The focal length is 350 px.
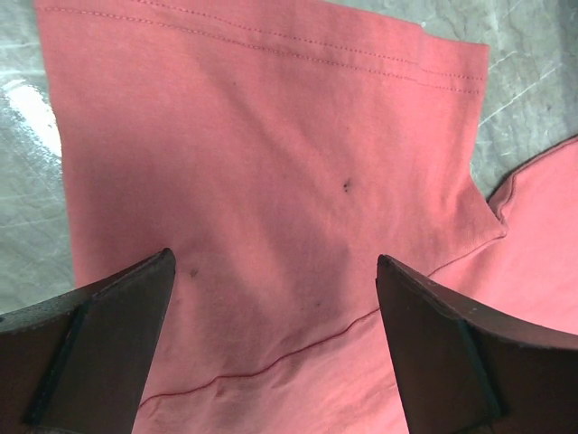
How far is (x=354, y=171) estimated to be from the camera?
0.168 m

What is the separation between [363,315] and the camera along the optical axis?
19.6cm

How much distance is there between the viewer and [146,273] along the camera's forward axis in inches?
4.83

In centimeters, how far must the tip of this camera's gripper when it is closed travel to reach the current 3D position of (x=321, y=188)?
4.2

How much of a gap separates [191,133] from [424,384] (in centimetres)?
11.9

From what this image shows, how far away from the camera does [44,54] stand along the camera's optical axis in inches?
4.67

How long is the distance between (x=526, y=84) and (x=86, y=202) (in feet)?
0.726

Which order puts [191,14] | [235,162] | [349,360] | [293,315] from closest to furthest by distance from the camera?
1. [191,14]
2. [235,162]
3. [293,315]
4. [349,360]

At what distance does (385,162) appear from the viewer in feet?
0.565

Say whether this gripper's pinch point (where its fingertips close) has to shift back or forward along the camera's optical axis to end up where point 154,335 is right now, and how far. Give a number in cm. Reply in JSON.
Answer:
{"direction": "back", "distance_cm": 1.9}

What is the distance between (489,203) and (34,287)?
22.7cm

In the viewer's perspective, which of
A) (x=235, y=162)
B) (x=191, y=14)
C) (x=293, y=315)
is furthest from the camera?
(x=293, y=315)

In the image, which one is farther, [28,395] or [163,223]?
[163,223]

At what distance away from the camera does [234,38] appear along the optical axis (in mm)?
136

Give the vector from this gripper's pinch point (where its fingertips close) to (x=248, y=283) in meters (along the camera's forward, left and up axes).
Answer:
(0.019, 0.013, -0.013)

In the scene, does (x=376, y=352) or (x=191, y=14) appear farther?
(x=376, y=352)

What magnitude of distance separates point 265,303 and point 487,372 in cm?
11.9

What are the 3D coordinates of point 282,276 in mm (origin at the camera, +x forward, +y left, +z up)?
(173, 3, -28)

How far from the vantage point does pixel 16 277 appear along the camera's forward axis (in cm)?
13.6

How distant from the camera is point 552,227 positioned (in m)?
0.225

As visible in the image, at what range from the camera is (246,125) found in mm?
147

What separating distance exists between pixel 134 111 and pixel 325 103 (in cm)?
7.8

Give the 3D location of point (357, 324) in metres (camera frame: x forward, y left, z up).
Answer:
(0.197, -0.039, -0.058)

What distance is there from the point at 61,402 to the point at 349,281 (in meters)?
0.137

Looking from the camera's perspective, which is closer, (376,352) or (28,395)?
(28,395)

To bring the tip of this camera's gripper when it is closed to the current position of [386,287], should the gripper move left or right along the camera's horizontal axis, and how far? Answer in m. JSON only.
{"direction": "right", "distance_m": 0.043}

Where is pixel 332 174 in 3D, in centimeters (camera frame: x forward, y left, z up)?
(16.5, -2.1, 2.1)
